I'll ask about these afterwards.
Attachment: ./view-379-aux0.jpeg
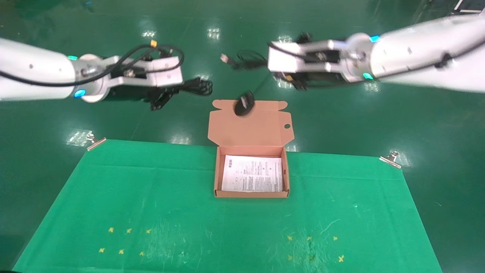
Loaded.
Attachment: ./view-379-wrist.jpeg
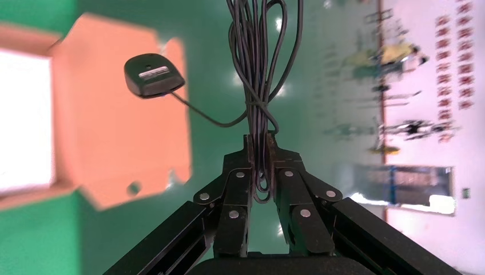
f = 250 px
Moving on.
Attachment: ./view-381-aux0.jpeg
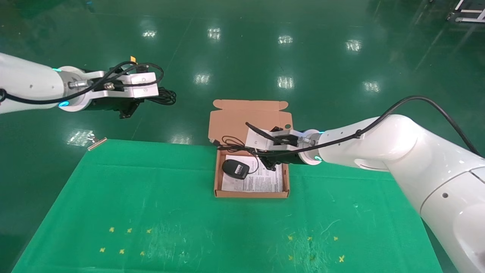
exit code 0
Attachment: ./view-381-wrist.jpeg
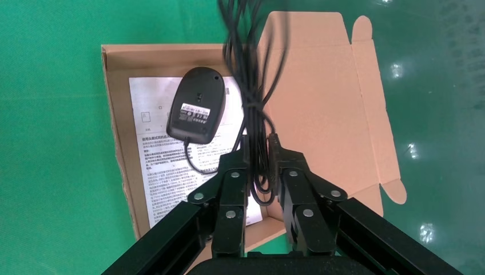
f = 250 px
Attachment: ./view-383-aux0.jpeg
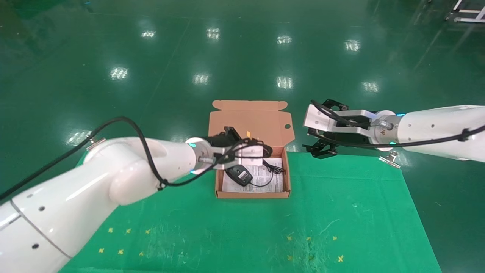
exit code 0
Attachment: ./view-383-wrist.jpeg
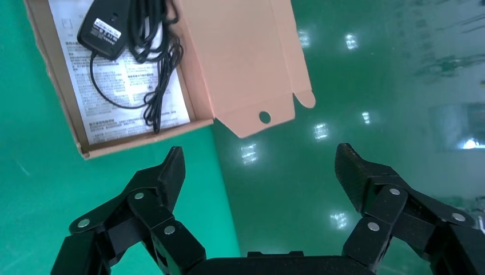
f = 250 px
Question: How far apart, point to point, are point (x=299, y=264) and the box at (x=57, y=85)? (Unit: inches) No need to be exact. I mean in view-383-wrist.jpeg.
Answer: 14 inches

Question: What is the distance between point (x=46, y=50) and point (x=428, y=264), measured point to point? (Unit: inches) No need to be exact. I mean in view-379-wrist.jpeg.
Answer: 21 inches

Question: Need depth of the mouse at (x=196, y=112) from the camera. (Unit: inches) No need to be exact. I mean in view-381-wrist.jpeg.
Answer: 11 inches

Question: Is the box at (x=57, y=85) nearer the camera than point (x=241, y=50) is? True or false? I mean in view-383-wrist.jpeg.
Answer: true

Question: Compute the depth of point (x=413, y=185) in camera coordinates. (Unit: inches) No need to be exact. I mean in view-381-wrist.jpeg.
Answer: 19 inches

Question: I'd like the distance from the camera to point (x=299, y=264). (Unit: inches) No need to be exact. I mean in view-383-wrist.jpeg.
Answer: 3 inches

